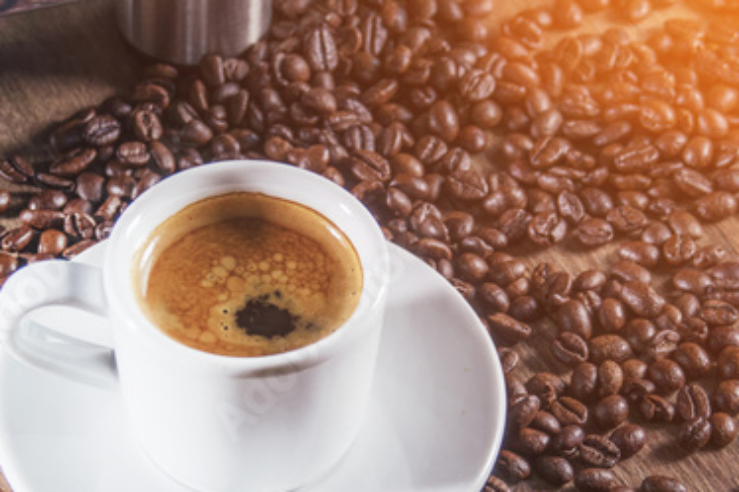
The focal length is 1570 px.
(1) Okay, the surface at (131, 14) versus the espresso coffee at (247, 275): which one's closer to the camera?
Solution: The espresso coffee at (247, 275) is in front.
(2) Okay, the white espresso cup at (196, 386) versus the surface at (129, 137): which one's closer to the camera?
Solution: The white espresso cup at (196, 386) is in front.
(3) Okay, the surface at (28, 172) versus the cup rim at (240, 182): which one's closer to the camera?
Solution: The cup rim at (240, 182) is in front.
